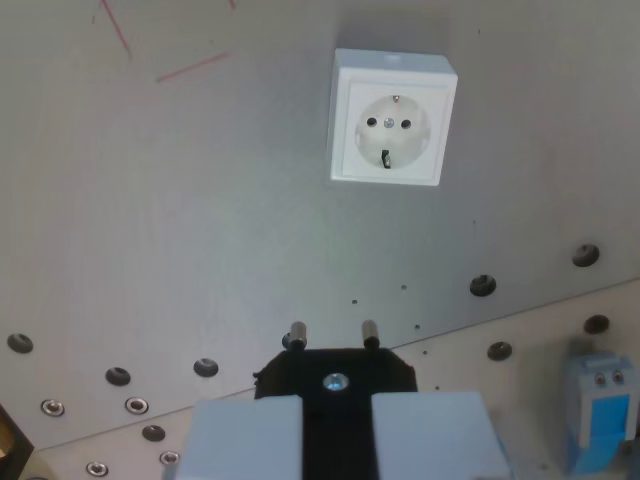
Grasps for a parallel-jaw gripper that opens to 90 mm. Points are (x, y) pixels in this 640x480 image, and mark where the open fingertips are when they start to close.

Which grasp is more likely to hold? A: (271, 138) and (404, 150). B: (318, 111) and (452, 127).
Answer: B

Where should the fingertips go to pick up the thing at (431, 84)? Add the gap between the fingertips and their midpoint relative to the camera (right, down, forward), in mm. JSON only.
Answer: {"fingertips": [[312, 109], [458, 119]], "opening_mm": 82, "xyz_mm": [35, -73, 339]}

